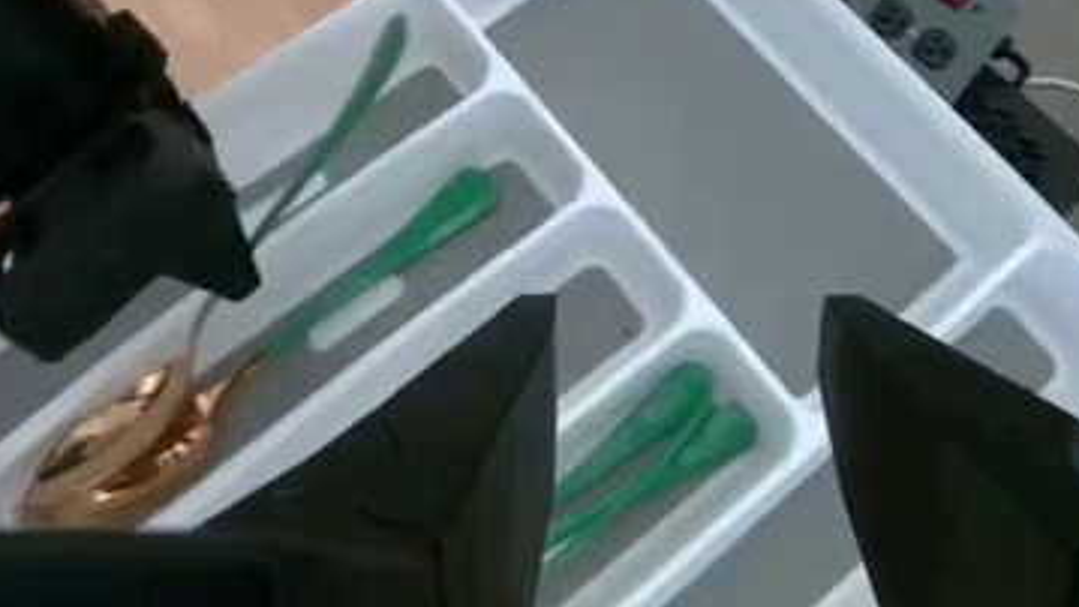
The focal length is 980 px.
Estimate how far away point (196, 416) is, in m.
0.360
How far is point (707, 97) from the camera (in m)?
0.425
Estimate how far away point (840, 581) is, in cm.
35.1
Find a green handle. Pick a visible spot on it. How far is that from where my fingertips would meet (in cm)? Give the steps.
Where the fingertips would meet: pixel (690, 336), depth ≈ 10.9 cm
Green handle: pixel (461, 205), depth ≈ 39.9 cm
Forward = object depth - fingertip depth = 39.9 - 10.9 = 29.0 cm
Right of the fingertips ≈ -6.6 cm
Down from the fingertips ≈ -0.4 cm
Distance = √(forward² + right² + down²) = √(29.0² + (-6.6)² + (-0.4)²) = 29.7 cm
